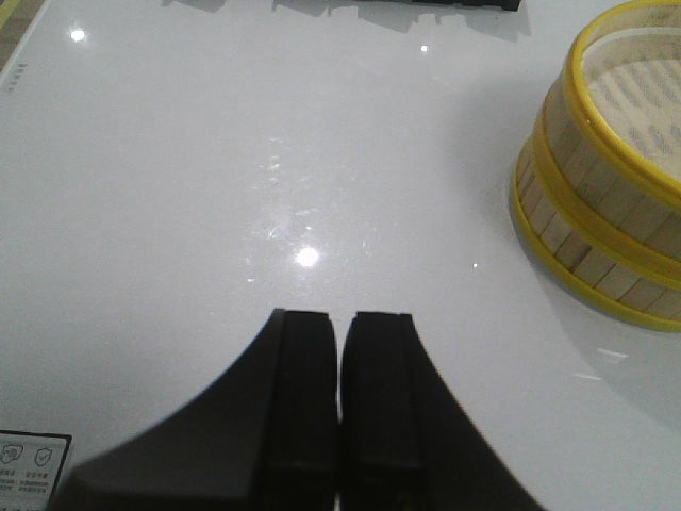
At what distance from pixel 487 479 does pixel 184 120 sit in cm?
46.2

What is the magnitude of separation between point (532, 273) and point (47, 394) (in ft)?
1.165

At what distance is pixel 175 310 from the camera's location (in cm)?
37.8

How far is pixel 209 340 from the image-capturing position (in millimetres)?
367

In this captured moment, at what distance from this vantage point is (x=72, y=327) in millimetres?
368

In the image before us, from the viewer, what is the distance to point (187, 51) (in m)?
0.536

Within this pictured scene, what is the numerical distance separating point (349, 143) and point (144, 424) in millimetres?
281

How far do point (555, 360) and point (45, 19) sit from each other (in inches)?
23.20

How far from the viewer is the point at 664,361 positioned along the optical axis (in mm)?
375

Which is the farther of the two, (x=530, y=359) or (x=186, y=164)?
(x=186, y=164)

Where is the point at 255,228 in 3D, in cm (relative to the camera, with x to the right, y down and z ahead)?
(-6.9, -0.3, 41.9)

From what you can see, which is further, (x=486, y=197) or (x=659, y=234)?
(x=486, y=197)

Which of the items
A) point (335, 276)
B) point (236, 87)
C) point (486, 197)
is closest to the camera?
point (335, 276)

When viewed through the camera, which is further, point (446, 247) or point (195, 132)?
point (195, 132)

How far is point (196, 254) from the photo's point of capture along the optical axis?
15.86 inches

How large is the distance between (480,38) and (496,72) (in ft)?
0.181

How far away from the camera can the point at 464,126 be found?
49.6cm

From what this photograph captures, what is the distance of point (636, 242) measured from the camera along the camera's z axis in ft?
1.100

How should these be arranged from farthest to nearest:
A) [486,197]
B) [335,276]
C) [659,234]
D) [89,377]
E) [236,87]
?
[236,87] > [486,197] > [335,276] > [89,377] > [659,234]

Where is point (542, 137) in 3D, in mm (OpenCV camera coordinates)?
(150, -70, 391)

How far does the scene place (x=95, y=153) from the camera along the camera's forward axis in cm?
45.5

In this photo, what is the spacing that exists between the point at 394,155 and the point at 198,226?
0.182 meters

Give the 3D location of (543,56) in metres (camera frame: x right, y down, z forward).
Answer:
(0.214, -0.185, 0.558)
